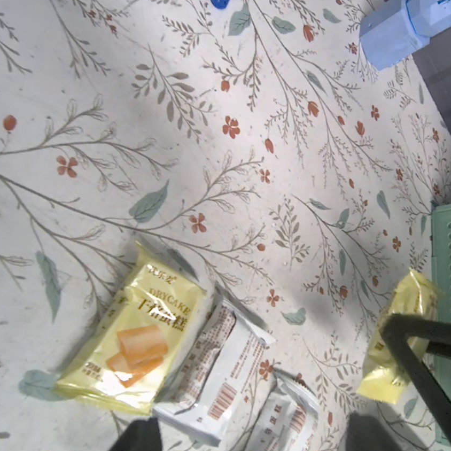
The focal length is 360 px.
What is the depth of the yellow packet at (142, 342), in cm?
19.5
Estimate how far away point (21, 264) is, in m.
0.184
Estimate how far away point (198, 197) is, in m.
0.253
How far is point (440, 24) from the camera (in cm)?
36.8
